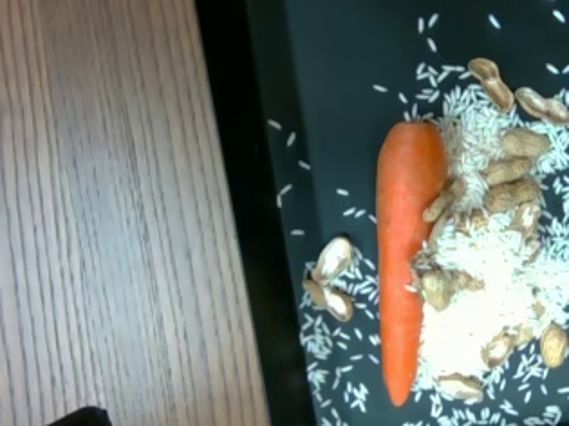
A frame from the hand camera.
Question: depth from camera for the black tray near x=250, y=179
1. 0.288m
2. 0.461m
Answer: 1

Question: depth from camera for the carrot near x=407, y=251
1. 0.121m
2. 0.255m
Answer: 2

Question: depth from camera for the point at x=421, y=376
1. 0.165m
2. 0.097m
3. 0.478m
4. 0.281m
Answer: 4

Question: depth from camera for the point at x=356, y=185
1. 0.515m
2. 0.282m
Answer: 2

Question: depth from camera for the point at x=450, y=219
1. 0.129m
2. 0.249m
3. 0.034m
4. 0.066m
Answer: 2

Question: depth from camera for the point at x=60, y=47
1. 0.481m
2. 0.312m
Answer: 2

